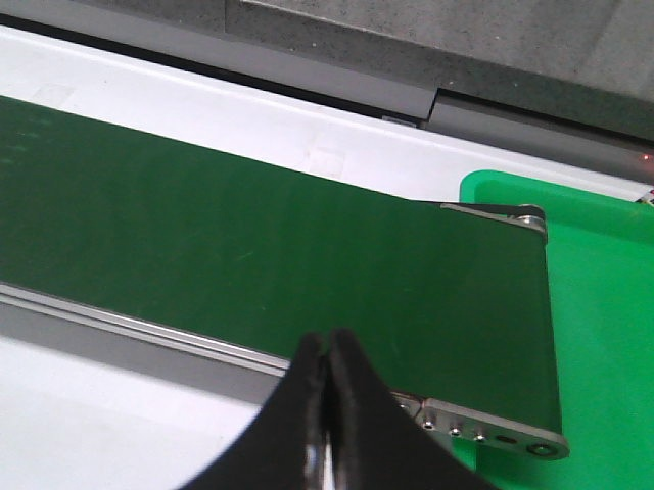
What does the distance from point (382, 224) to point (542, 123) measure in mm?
268

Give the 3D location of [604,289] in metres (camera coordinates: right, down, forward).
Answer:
(0.234, 0.047, 0.424)

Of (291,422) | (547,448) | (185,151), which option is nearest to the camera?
(291,422)

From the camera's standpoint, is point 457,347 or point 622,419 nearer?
point 457,347

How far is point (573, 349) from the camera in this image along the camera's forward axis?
14.98 inches

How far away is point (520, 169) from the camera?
51.4 cm

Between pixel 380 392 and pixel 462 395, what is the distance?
20.9cm

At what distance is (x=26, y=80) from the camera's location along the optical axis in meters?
0.50

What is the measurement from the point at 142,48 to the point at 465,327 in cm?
45.1

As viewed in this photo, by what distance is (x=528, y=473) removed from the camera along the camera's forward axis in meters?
0.32

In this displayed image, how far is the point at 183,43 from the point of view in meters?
0.53

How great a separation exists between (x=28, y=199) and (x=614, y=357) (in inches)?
16.70

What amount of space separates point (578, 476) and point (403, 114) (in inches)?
14.33

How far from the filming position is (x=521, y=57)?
47.5 centimetres

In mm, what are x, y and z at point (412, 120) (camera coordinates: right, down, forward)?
(96, -121, 543)

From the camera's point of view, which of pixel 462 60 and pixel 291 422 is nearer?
pixel 291 422

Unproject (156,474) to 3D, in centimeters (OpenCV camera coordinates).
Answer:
(-9.5, 13.8, 29.0)

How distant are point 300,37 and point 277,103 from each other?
75 mm

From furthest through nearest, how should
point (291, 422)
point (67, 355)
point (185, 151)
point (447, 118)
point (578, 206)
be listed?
point (447, 118) > point (578, 206) > point (185, 151) > point (67, 355) > point (291, 422)

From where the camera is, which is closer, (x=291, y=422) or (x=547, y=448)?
(x=291, y=422)

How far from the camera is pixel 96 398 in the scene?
0.31 metres

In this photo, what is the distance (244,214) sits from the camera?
1.103 ft

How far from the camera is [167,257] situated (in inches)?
12.05
